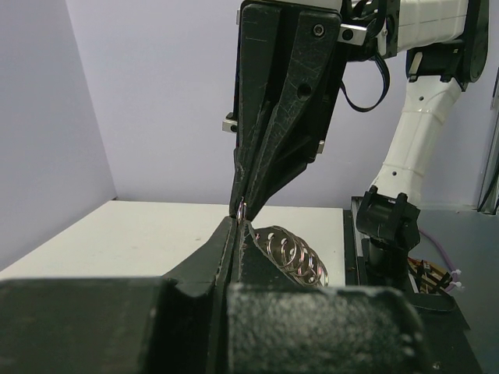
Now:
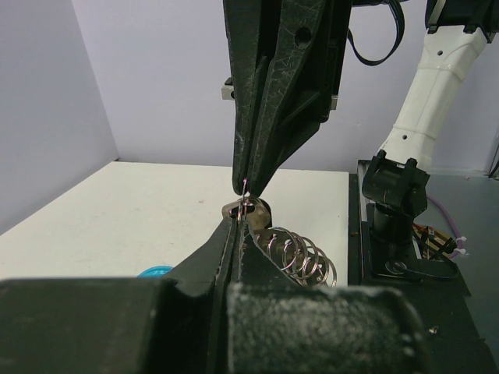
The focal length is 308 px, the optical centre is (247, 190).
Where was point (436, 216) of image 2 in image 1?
[430, 251]
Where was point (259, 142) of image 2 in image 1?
[257, 175]
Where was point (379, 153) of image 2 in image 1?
[371, 188]
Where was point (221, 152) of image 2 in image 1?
[218, 191]
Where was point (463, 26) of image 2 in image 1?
[439, 76]
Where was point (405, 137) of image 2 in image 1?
[394, 173]
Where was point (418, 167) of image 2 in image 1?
[408, 201]
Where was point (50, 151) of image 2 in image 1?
[49, 190]
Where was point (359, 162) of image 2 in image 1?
[353, 198]
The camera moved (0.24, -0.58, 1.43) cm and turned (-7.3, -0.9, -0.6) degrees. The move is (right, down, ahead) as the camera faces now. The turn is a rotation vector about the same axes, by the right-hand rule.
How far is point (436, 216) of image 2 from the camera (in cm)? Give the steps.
In image 1: (430, 251)
Lens distortion: small
Corrected for the turn = (430, 251) rotated by (7.3, 0.9, 0.6) degrees = (433, 213)
Shift in x = 433 − 436 = -3 px, too small to triangulate
Depth ≈ 58.4 cm
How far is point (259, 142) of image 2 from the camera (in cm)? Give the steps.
In image 1: (257, 175)
Lens distortion: small
Corrected for the turn = (257, 175) rotated by (7.3, 0.9, 0.6) degrees = (262, 135)
Shift in y = 135 − 142 = -7 px, too small to triangulate
Depth ≈ 15.5 cm
